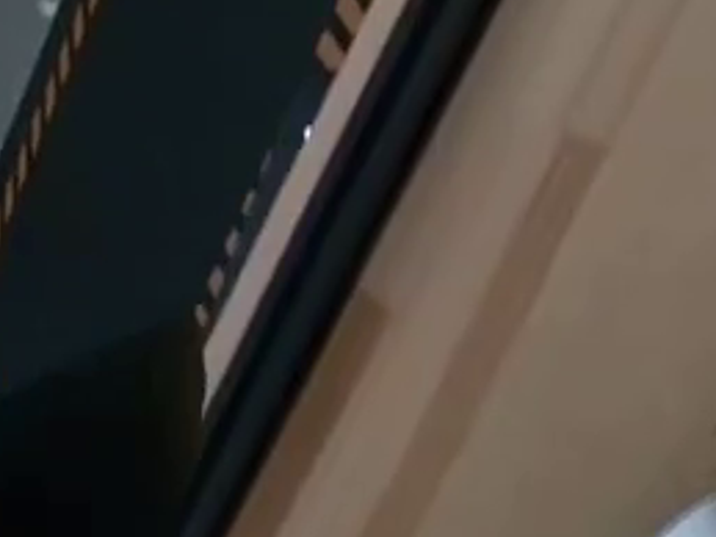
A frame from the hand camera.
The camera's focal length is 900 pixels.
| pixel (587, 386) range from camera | 23.2 cm |
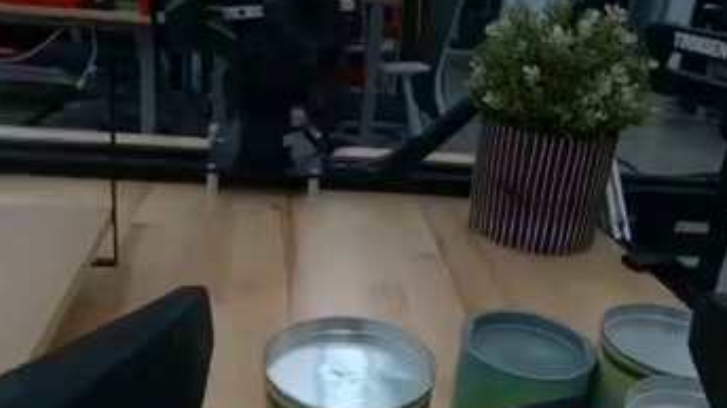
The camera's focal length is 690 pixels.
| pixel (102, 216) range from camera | 54.2 cm |
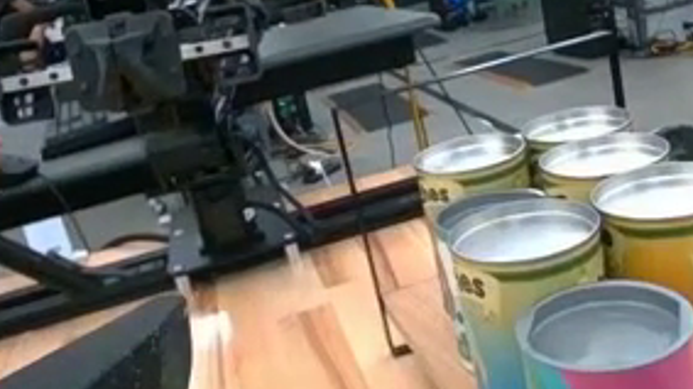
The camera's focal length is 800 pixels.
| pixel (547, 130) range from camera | 47.2 cm |
